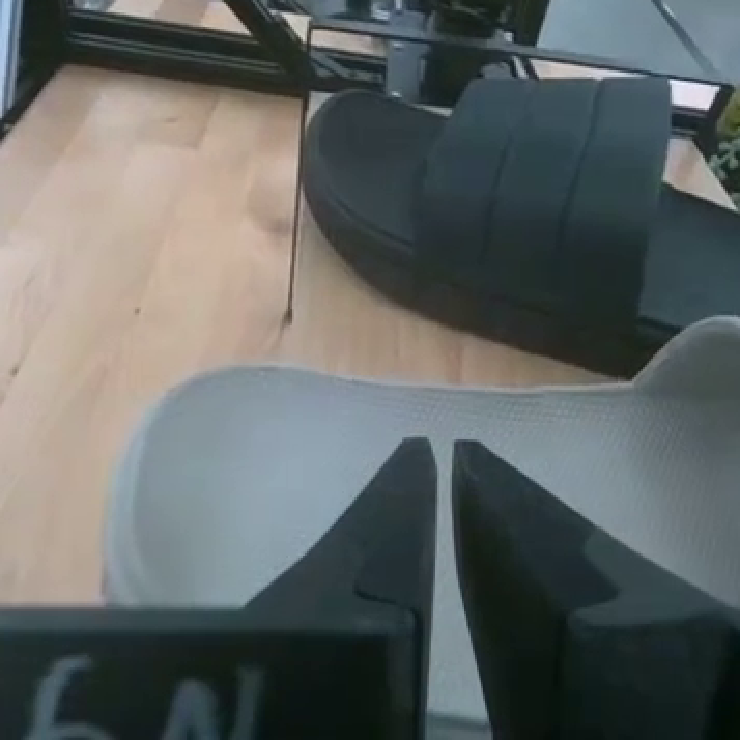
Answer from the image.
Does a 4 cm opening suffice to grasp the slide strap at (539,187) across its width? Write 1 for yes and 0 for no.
0
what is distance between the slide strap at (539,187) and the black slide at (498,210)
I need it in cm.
1.4 cm
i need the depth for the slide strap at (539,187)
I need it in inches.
7.9 in
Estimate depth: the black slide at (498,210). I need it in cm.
20.1 cm
